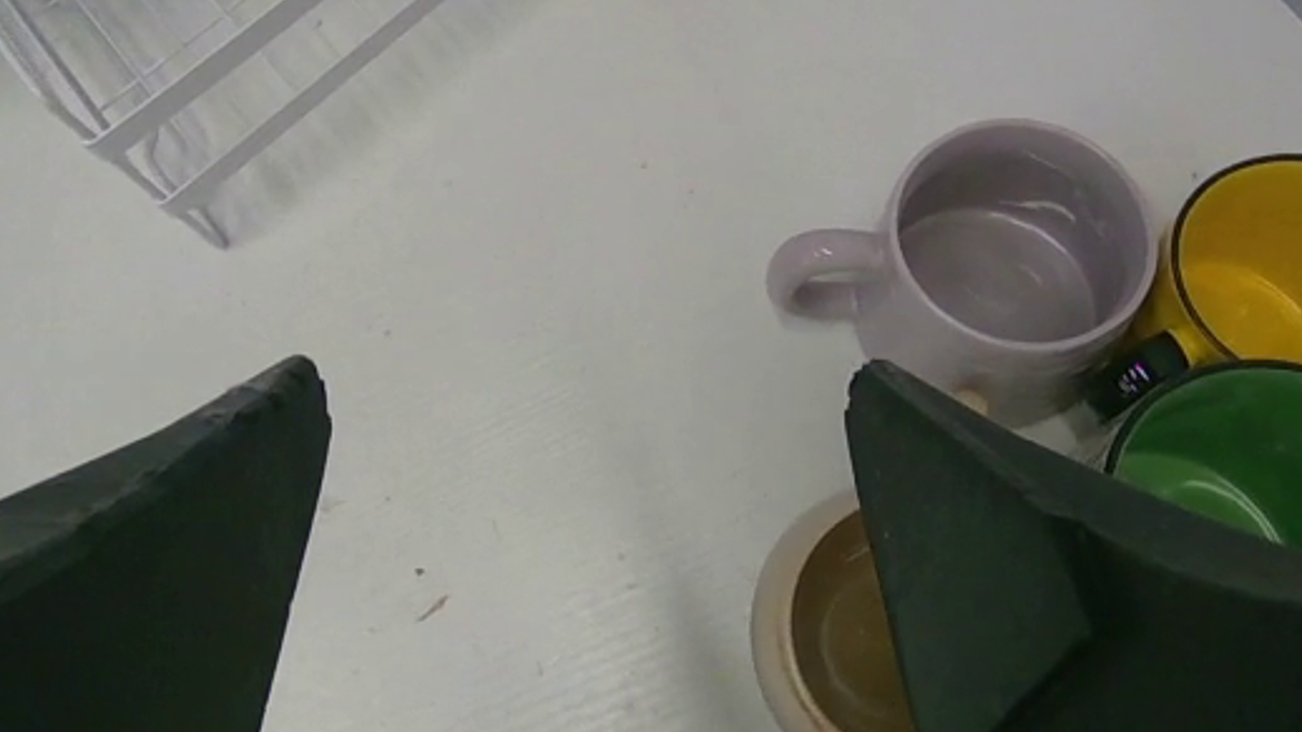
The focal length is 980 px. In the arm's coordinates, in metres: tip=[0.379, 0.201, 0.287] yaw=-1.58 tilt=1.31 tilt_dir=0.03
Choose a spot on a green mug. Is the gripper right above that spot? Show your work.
Green mug: pixel (1273, 461)
Where the gripper would land: (695, 583)
Gap right in the image ≈ 0.203 m
Gap up in the image ≈ 0.030 m
Image right, in the arm's axes = (cos(yaw), sin(yaw)) = (cos(-1.58), sin(-1.58)) = (-0.009, -1.000)
Image up, in the arm's axes = (-sin(yaw), cos(yaw)) = (1.000, -0.009)
Move = gap right · image right + gap up · image up = 0.203 · (-0.009, -1.000) + 0.030 · (1.000, -0.009) = (0.028, -0.203) m
Goal = tip + move = (0.379, 0.201) + (0.028, -0.203) = (0.407, -0.002) m
Length of the move = √(0.028² + (-0.203)²) = 0.205 m
Lined up (within 0.02 m)? 0.205 ≥ 0.02, so no
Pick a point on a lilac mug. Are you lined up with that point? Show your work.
Lilac mug: pixel (1021, 260)
Where the gripper would land: (695, 583)
Gap right in the image ≈ 0.148 m
Gap up in the image ≈ 0.131 m
Image right, in the arm's axes = (cos(yaw), sin(yaw)) = (cos(-1.58), sin(-1.58)) = (-0.009, -1.000)
Image up, in the arm's axes = (-sin(yaw), cos(yaw)) = (1.000, -0.009)
Move = gap right · image right + gap up · image up = 0.148 · (-0.009, -1.000) + 0.131 · (1.000, -0.009) = (0.130, -0.149) m
Goal = tip + move = (0.379, 0.201) + (0.130, -0.149) = (0.509, 0.052) m
Length of the move = √(0.130² + (-0.149)²) = 0.198 m
Lined up (within 0.02 m)? 0.198 ≥ 0.02, so no
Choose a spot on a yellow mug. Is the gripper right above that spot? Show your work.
Yellow mug: pixel (1285, 260)
Where the gripper would land: (695, 583)
Gap right in the image ≈ 0.237 m
Gap up in the image ≈ 0.112 m
Image right, in the arm's axes = (cos(yaw), sin(yaw)) = (cos(-1.58), sin(-1.58)) = (-0.009, -1.000)
Image up, in the arm's axes = (-sin(yaw), cos(yaw)) = (1.000, -0.009)
Move = gap right · image right + gap up · image up = 0.237 · (-0.009, -1.000) + 0.112 · (1.000, -0.009) = (0.110, -0.238) m
Goal = tip + move = (0.379, 0.201) + (0.110, -0.238) = (0.489, -0.037) m
Length of the move = √(0.110² + (-0.238)²) = 0.262 m
Lined up (within 0.02 m)? 0.262 ≥ 0.02, so no
